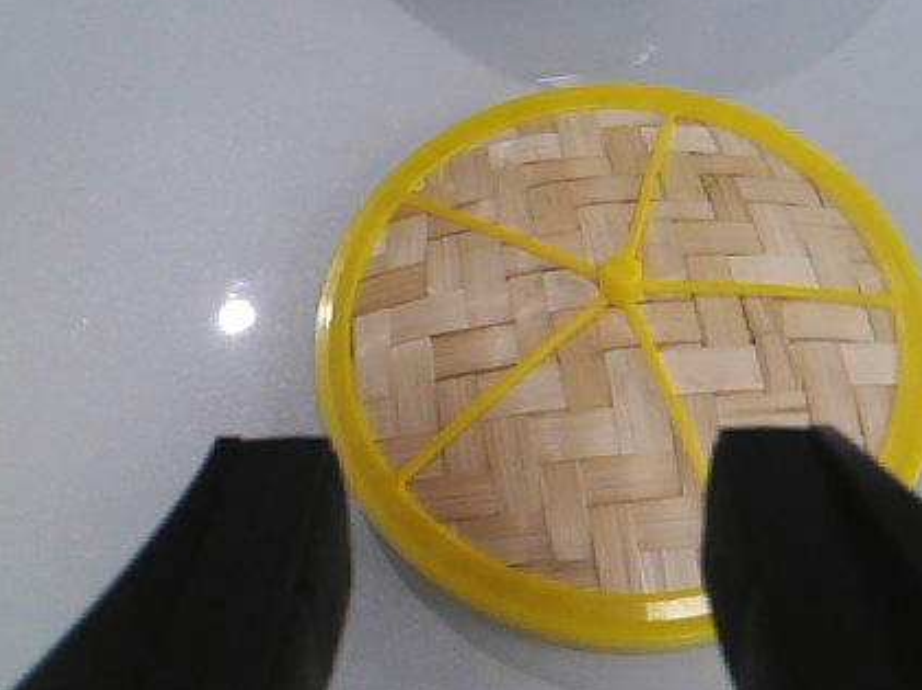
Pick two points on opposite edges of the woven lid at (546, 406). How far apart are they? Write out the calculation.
Actual size: about 22.1 cm
Edge pixels: (383, 533), (846, 175)
Apparent size = sqrt((846 - 383)^2 + (533 - 175)^2) = 585 px
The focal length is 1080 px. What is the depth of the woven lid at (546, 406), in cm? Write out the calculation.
Distance from the camera = focal length * actual size / apparent size = 1080 * 22.1 / 585 = 40.8 cm
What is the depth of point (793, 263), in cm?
38.8
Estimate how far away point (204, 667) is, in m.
0.077
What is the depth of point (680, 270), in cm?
37.9
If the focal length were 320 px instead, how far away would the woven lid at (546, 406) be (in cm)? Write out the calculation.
Distance from the camera = focal length * actual size / apparent size = 320 * 22.1 / 585 = 12.1 cm
